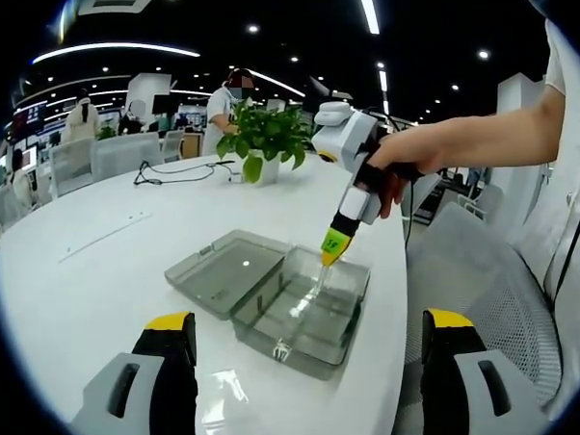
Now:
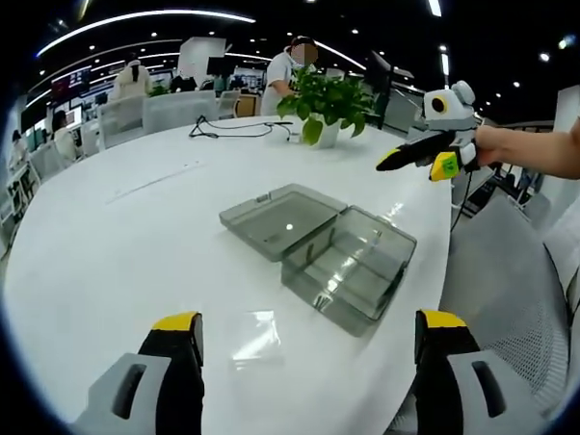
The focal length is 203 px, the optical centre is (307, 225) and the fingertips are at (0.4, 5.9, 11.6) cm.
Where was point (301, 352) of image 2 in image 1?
[270, 406]
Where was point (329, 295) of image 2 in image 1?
[285, 348]
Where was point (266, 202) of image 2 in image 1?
[209, 254]
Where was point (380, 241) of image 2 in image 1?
[331, 277]
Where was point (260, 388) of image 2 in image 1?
out of view
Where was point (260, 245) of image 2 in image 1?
[208, 305]
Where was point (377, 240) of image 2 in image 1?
[328, 276]
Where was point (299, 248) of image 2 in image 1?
[247, 302]
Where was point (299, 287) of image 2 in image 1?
[254, 342]
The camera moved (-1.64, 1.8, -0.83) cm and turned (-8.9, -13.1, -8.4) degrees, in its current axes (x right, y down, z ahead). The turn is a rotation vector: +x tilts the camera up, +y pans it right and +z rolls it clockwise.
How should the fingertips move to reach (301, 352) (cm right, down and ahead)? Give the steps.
In image 1: (270, 406)
Lens distortion: too large to triangulate
Depth by eye ≈ 16.6 cm
Right of the camera ≈ -0.6 cm
Down from the camera ≈ 12.1 cm
From the fingertips = (right, down, depth) - fingertips = (-0.6, 12.1, 16.6) - (0.4, 5.9, 11.6) = (-1.0, 6.2, 5.0) cm
Between the fingers? no
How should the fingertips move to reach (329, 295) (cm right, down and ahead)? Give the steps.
In image 1: (285, 348)
Lens distortion: too large to triangulate
Depth by eye ≈ 17.8 cm
Right of the camera ≈ 2.0 cm
Down from the camera ≈ 6.5 cm
From the fingertips = (right, down, depth) - fingertips = (2.0, 6.5, 17.8) - (0.4, 5.9, 11.6) = (1.6, 0.6, 6.2) cm
Between the fingers? no
